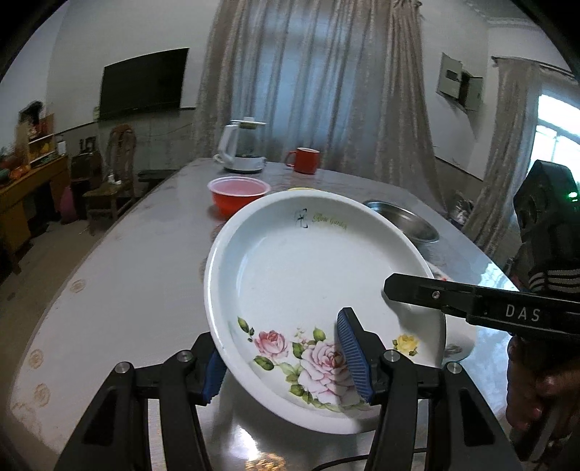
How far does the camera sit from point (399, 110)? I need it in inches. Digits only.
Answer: 58
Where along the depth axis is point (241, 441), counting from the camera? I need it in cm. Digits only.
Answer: 12
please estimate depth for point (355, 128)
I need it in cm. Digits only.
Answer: 165
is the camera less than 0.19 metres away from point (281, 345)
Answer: Yes
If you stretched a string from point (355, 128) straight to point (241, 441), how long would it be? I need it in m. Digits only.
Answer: 2.05
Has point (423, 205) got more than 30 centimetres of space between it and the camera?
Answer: Yes
